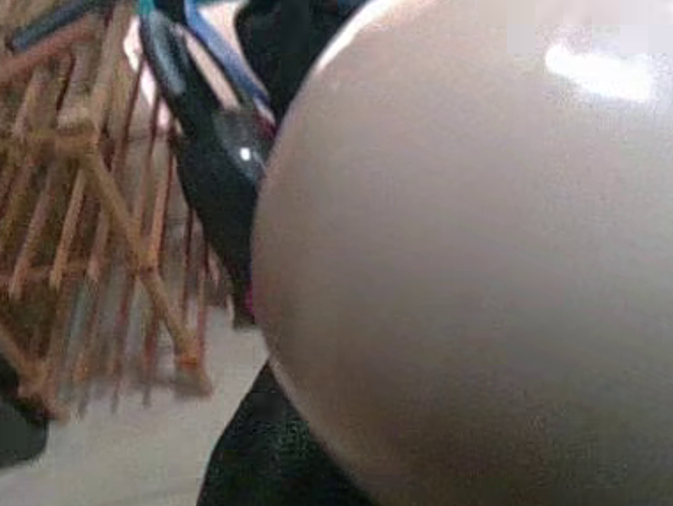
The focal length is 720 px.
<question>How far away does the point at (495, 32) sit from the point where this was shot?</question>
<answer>about 5.9 centimeters</answer>
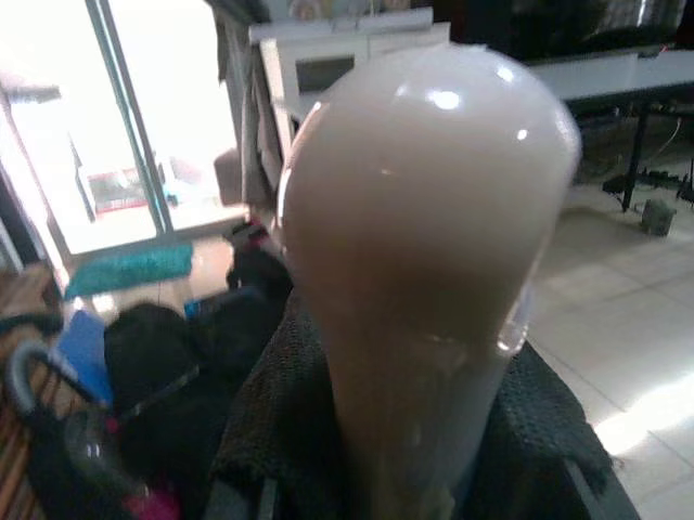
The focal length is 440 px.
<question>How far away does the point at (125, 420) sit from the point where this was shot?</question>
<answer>about 74.8 centimeters</answer>
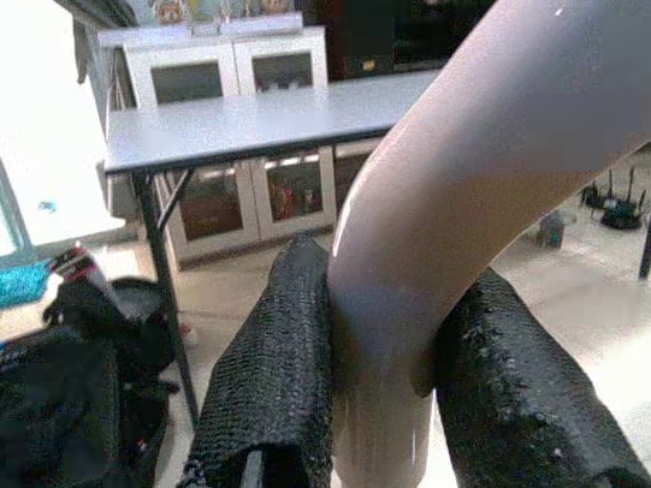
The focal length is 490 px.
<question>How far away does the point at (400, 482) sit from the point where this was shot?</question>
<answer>about 10.2 centimeters</answer>
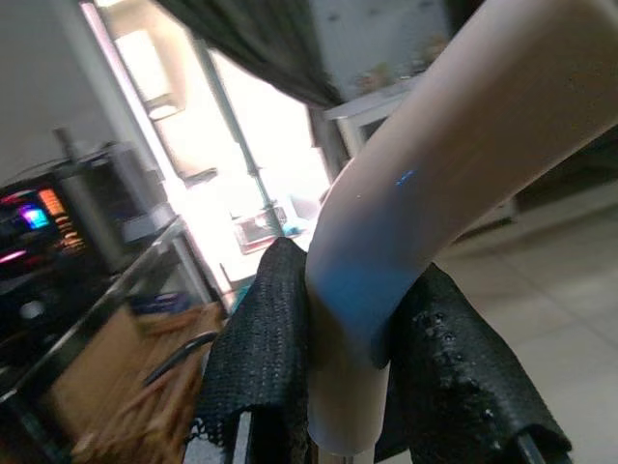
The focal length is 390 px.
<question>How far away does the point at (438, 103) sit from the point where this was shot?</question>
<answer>about 6.0 centimeters</answer>
